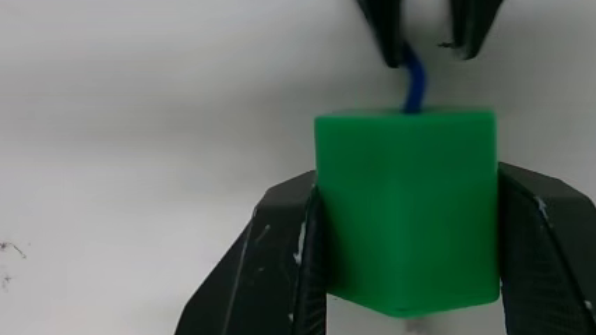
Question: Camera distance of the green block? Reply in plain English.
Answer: It's about 0.079 m away.

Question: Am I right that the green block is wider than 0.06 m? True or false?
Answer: False

